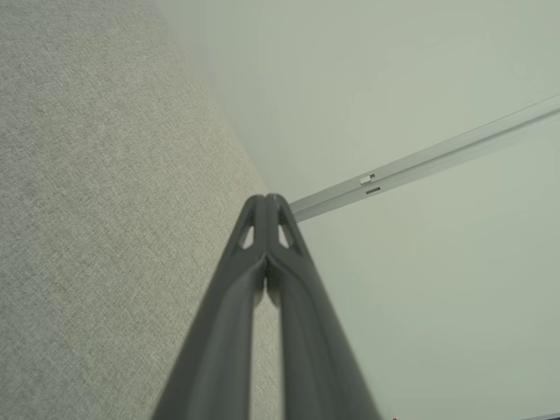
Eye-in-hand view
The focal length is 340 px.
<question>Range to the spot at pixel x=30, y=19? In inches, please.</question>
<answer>8 in</answer>
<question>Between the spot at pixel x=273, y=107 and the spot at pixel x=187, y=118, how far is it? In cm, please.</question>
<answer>44 cm</answer>
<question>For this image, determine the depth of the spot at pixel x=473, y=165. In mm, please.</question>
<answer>800 mm</answer>
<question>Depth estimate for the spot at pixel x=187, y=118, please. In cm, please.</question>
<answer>35 cm</answer>
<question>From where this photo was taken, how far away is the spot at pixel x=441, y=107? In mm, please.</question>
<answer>733 mm</answer>
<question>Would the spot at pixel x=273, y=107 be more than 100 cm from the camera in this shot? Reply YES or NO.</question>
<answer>NO</answer>
